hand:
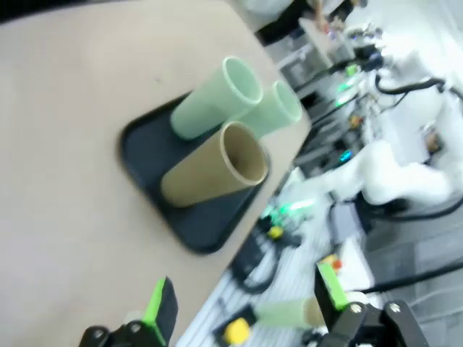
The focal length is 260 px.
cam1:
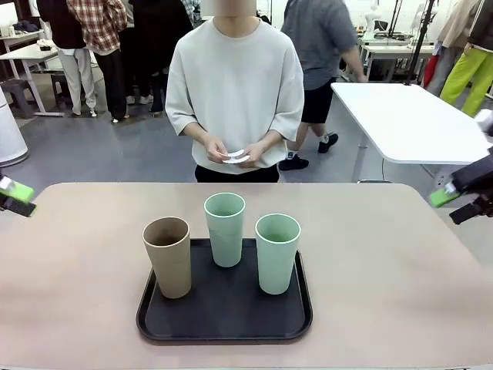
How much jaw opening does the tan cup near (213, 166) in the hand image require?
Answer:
About 7.5 centimeters, judging by the image.
